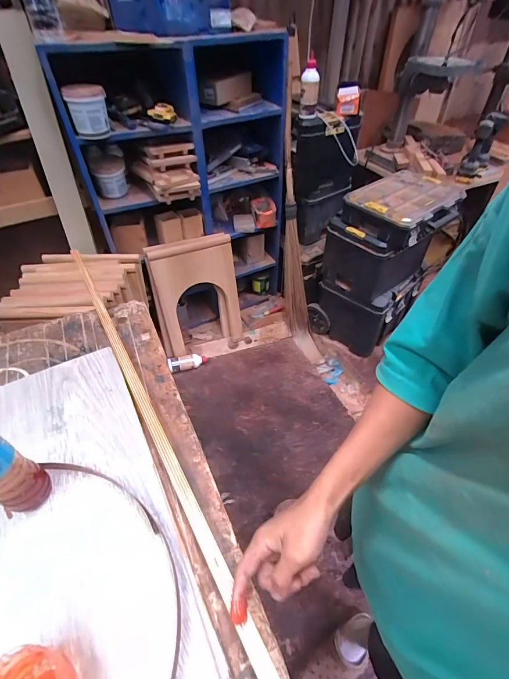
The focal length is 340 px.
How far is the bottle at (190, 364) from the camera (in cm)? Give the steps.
Edge pixels: (168, 367), (208, 359)
Real span: about 20.2 cm
Span in the image = sqrt((208 - 168)^2 + (367 - 359)^2) = 41 px
Depth = focal length * real span / span in the image = 340 * 20.2 / 41 = 167.5 cm
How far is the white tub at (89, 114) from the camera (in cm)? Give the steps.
Edge pixels: (86, 84), (86, 138)
Real span: about 17.5 cm
Span in the image = 138 - 84 = 54 px
Depth = focal length * real span / span in the image = 340 * 17.5 / 54 = 110.2 cm
